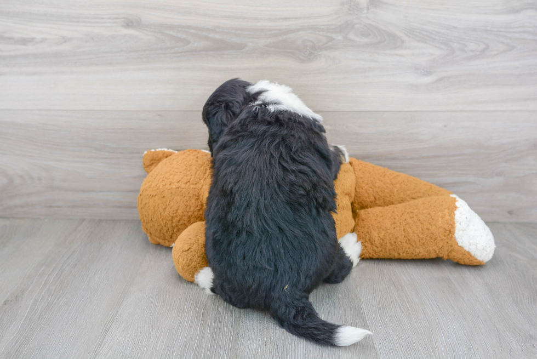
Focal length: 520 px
[INFO] max dimension of the brown teddy bear plush: 0.50 metres
[INFO] the mini bernedoodle pup width: 0.15 metres
[INFO] which nearer the brown teddy bear plush or the mini bernedoodle pup: the mini bernedoodle pup
